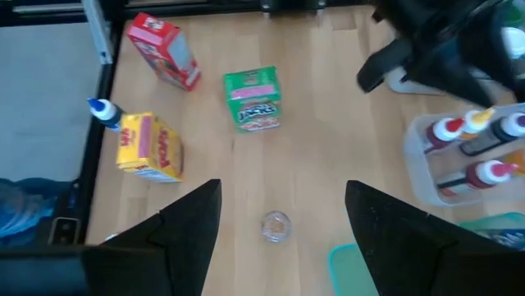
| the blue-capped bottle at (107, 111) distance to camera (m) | 0.380 |
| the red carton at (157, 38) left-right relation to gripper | left |
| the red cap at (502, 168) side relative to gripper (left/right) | right |
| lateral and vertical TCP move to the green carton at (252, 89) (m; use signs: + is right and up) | -0.022, +0.004 |
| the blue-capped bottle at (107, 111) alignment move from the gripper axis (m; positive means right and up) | -0.232, -0.031 |
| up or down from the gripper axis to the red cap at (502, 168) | down |
